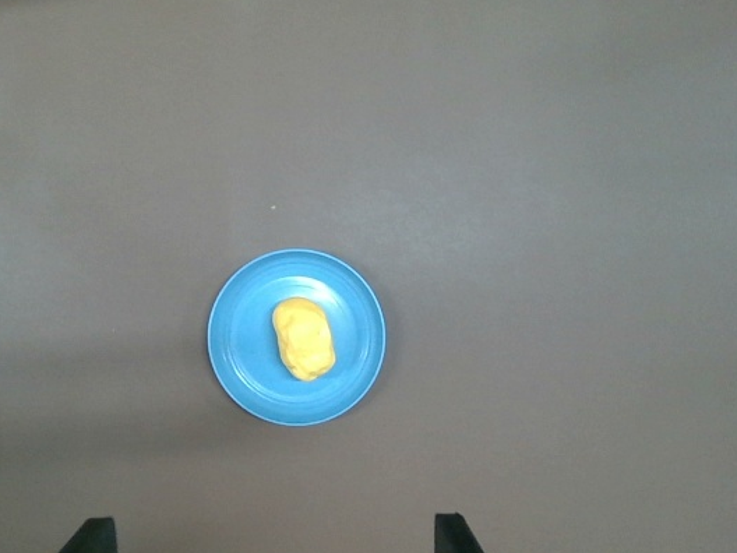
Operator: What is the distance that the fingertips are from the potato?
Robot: about 41.2 centimetres
